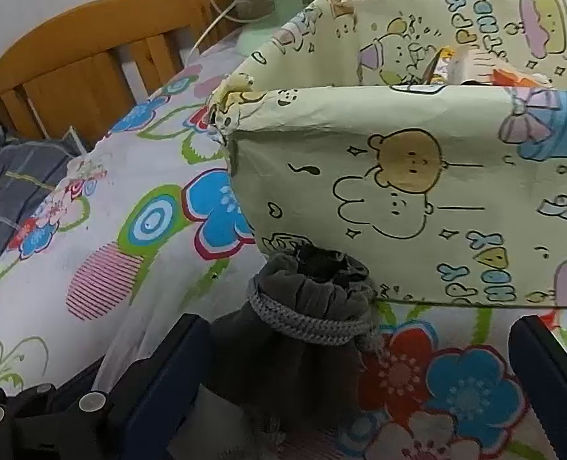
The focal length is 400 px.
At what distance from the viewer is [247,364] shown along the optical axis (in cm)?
11.5

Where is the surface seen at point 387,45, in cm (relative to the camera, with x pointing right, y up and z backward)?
(6.0, 11.2, -21.6)

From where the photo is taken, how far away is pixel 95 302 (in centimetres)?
21.3

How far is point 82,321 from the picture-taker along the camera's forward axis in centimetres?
20.4

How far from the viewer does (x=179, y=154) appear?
0.999ft

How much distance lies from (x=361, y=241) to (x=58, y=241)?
243mm

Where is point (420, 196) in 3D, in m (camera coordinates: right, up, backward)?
(0.040, 0.010, -0.111)

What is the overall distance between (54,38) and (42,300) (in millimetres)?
758

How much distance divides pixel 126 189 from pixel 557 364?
11.46 inches

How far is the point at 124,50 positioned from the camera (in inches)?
27.41

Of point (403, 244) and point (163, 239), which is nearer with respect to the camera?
point (403, 244)

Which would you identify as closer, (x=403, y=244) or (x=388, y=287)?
(x=403, y=244)

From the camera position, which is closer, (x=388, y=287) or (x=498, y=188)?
(x=498, y=188)

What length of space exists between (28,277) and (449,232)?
0.278 meters

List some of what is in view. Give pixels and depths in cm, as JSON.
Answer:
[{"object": "grey pouch", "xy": [303, 336], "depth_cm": 10.8}, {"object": "box", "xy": [492, 182], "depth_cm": 9.9}]

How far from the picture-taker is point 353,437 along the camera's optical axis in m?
0.127

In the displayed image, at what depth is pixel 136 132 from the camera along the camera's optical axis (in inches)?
14.30

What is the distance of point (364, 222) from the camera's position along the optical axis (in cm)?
12.4
